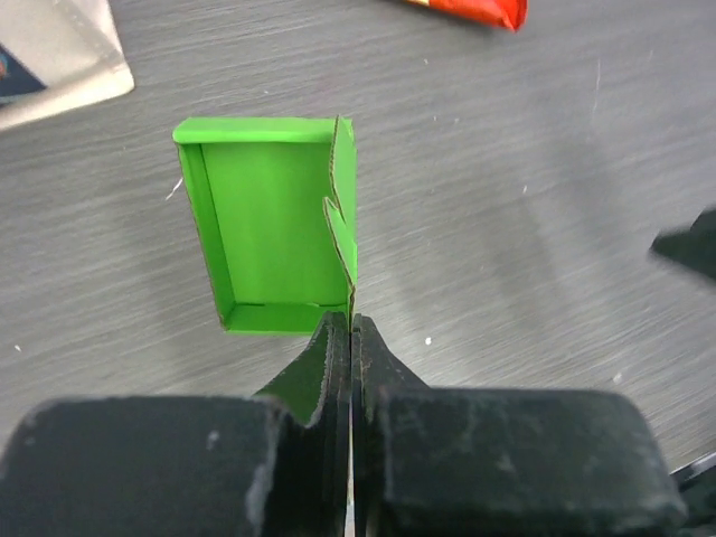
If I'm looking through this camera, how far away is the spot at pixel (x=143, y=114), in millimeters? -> 350 mm
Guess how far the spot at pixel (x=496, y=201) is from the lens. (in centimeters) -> 40.2 cm
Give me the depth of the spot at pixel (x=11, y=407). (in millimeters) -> 300 mm
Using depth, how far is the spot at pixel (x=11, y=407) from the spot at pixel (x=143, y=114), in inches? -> 9.3 in
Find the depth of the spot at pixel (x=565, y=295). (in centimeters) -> 40.2 cm
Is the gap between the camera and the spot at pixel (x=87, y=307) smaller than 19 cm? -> nope
